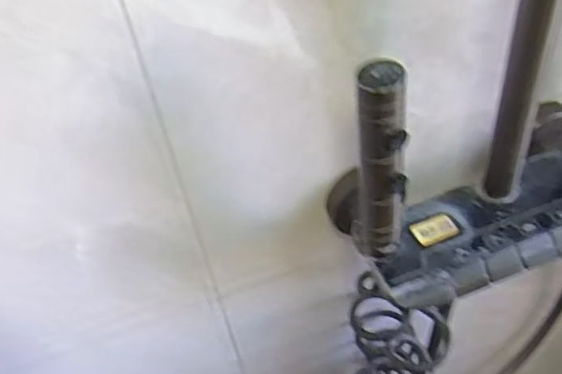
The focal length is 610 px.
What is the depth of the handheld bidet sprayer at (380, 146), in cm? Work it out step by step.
Edges: (380, 58), (379, 256)
Real size ≈ 11.7 cm
Size in the image = sqrt((380 - 379)^2 + (256 - 58)^2) = 198 px
Distance from the camera = focal length * real size / size in the image = 610 * 11.7 / 198 = 36.0 cm
